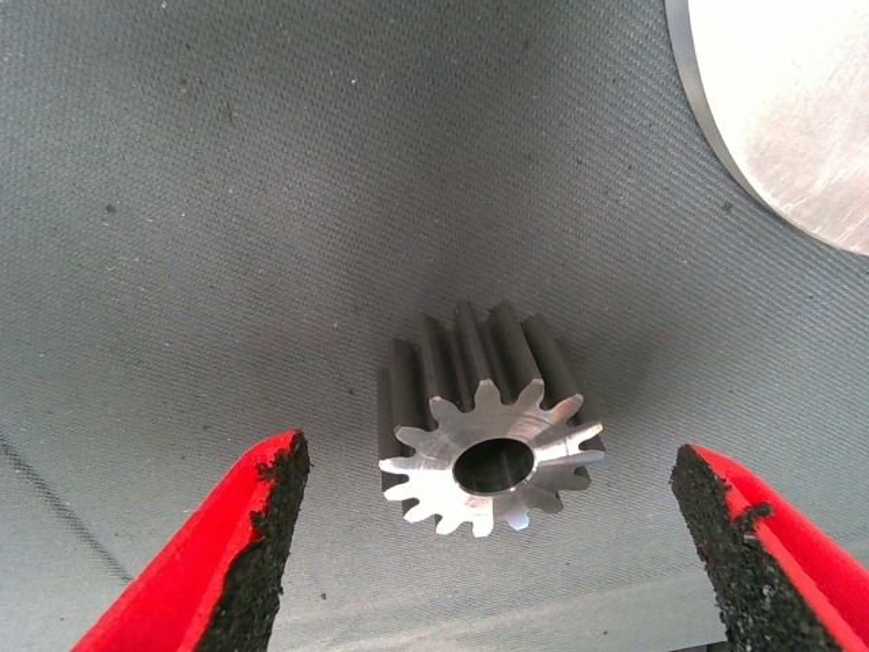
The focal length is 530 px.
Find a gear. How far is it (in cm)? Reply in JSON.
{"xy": [484, 435], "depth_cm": 9.0}
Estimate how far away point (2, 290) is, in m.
0.091
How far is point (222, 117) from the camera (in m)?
0.081
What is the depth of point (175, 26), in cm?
7.3
